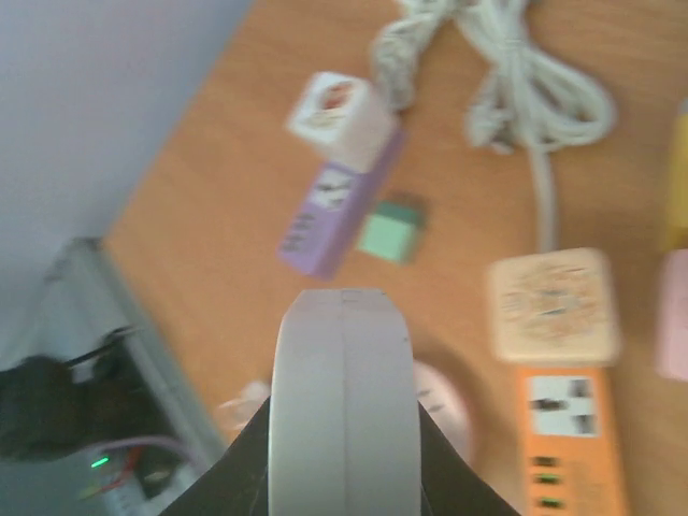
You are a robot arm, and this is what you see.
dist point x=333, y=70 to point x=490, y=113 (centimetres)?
20.5 centimetres
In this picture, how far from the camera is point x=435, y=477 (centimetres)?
6.2 centimetres
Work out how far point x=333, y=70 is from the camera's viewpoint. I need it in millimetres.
456 millimetres
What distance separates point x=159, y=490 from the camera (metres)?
0.432 metres
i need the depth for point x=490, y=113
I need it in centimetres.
31.9 centimetres
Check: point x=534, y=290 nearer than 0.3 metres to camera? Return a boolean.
true
